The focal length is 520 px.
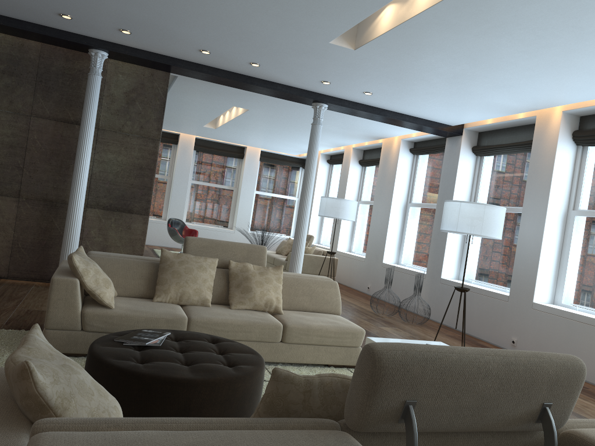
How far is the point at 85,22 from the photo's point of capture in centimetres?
552

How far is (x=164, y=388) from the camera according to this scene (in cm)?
261

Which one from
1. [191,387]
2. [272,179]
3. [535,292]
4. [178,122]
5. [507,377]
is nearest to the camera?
[507,377]

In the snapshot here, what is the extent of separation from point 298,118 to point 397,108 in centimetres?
226

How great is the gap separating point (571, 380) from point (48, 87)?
21.2 feet

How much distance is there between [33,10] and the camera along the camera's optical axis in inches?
212

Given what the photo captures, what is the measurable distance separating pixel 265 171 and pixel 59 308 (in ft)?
37.0

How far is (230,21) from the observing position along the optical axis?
486 cm

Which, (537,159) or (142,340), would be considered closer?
(142,340)

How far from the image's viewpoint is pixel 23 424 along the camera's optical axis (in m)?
1.40

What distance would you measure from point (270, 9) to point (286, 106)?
379cm

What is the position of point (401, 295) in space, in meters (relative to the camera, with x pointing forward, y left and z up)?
(8.88, -1.79, -1.26)

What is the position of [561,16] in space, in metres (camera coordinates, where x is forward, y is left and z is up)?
(3.76, -1.93, 1.51)

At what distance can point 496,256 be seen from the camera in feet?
24.1

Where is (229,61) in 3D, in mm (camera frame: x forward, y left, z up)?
(6196, 814, 1939)

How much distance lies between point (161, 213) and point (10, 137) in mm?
7618

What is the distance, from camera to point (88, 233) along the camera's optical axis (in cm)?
655

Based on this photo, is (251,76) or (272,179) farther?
(272,179)

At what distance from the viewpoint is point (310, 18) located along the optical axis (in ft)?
14.7

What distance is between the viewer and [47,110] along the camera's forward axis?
6.30 metres

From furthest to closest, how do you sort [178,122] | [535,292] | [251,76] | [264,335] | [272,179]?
[272,179], [178,122], [251,76], [535,292], [264,335]

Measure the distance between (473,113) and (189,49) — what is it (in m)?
3.77
